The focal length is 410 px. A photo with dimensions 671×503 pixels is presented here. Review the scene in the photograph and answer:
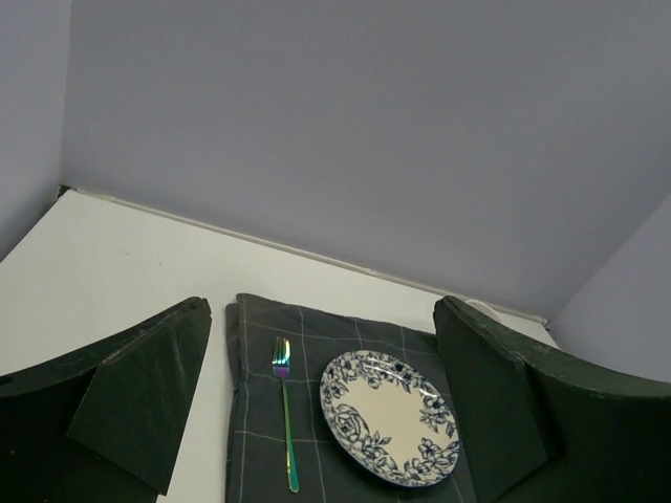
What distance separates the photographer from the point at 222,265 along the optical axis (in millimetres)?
714

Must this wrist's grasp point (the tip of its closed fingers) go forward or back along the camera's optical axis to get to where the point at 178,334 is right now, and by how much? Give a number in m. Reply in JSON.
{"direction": "back", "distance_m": 0.028}

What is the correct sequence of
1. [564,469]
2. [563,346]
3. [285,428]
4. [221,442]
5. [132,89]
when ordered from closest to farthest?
[564,469] < [221,442] < [285,428] < [132,89] < [563,346]

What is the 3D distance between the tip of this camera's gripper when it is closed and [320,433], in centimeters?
42.1

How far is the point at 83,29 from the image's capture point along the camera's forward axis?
0.599 metres

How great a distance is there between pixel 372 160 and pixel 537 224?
41.9cm

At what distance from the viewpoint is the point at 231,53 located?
641 mm

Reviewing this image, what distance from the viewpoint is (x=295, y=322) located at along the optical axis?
0.656m

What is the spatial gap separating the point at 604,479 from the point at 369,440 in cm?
51.3

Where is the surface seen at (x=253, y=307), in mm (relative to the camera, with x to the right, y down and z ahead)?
(-133, 78, 642)

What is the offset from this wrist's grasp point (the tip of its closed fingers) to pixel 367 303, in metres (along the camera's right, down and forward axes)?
(0.062, 0.073, 0.654)

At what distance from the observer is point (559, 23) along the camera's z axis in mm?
677

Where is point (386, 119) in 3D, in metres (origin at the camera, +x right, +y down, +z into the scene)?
(0.086, -0.247, 0.735)

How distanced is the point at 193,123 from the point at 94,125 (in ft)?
0.524

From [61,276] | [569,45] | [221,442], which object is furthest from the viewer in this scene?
[569,45]

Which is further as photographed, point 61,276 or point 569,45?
point 569,45

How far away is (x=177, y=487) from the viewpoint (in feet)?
1.311

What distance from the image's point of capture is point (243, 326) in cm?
59.3

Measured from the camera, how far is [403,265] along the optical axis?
0.929m

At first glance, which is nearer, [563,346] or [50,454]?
[50,454]

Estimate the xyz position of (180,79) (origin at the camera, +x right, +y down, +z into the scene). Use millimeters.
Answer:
(-253, -286, 653)

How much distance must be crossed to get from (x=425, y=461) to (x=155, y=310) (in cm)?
41.9

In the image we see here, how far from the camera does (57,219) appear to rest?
0.634 meters

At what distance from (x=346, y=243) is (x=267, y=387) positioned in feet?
1.344

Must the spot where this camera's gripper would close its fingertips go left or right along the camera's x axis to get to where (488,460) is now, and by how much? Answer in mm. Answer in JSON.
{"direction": "right", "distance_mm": 43}

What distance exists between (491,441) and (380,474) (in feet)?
1.475
